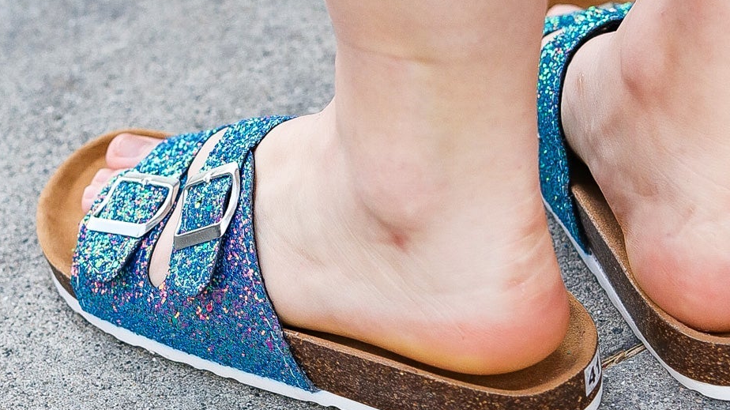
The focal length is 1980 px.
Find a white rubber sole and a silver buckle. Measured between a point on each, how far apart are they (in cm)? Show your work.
White rubber sole: at (339, 401), depth ≈ 80.6 cm
Silver buckle: at (133, 227), depth ≈ 83.2 cm
Difference in the image plane ≈ 11.1 cm
Depth difference = 83.2 - 80.6 = 2.6 cm
Total distance = √(difference in the image plane² + depth difference²) = √(11.1² + 2.6²) = 11.4 cm
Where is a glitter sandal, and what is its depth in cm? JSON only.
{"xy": [242, 306], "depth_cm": 79.9}
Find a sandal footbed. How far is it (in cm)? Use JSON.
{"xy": [361, 360], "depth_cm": 78.3}
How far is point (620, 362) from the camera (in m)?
0.82
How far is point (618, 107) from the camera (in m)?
0.82
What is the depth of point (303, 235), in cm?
78.5
